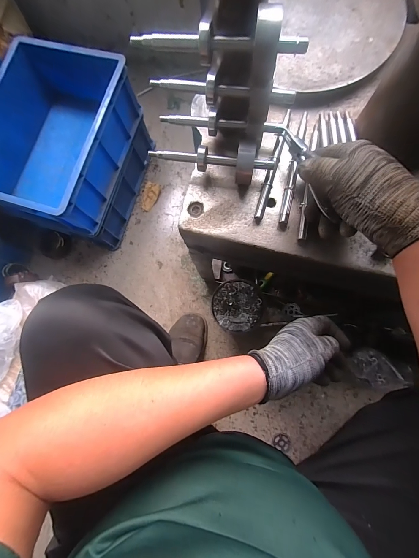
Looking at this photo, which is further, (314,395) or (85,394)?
(314,395)

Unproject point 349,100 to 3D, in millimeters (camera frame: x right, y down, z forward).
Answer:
(198, -254, 375)

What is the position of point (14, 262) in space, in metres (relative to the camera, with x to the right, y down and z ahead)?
(-0.592, -0.051, 0.803)

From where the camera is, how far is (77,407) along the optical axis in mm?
239

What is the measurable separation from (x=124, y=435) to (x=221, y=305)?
42.2cm

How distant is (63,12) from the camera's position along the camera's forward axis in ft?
2.824

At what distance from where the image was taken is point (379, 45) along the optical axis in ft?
1.201

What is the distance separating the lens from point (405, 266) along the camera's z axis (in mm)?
242

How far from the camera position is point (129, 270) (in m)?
0.813

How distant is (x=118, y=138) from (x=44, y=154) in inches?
9.32

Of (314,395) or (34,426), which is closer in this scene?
(34,426)

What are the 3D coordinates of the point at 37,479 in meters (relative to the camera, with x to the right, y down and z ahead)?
(-0.137, 0.160, 0.210)

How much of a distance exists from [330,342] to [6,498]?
0.335 m

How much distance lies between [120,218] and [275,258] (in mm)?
478

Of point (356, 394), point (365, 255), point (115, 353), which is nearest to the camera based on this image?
point (115, 353)

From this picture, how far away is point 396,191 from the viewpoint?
0.733 feet

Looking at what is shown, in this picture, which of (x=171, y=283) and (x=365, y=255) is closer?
(x=365, y=255)

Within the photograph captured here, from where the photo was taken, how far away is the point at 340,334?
368 millimetres

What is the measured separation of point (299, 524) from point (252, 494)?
50mm

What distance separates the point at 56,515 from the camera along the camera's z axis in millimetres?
348

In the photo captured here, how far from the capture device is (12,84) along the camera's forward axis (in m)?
0.638

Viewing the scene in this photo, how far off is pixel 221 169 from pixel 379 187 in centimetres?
20.8

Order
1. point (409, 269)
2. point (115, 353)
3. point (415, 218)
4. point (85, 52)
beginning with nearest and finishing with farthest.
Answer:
point (415, 218) → point (409, 269) → point (115, 353) → point (85, 52)
